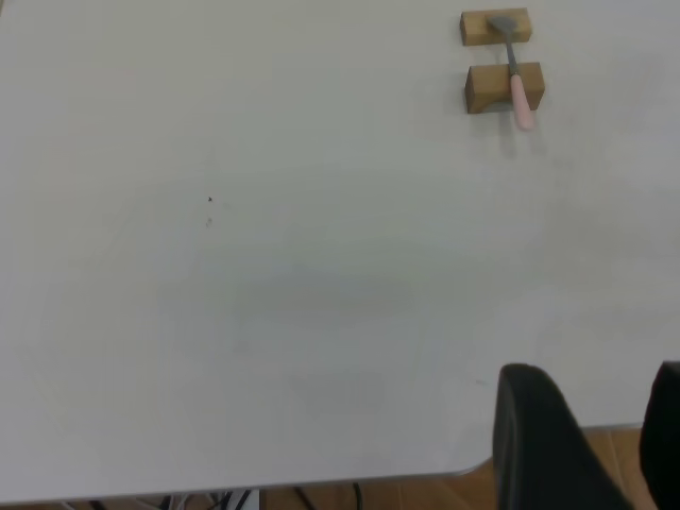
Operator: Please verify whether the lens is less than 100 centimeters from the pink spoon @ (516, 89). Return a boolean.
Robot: true
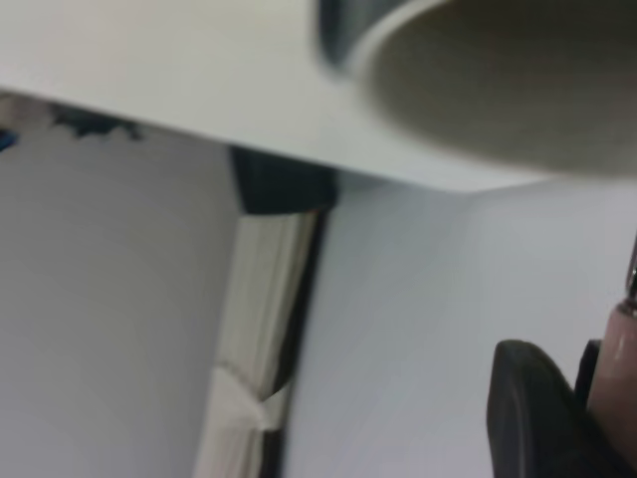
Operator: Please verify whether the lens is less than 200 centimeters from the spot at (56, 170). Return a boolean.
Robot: true
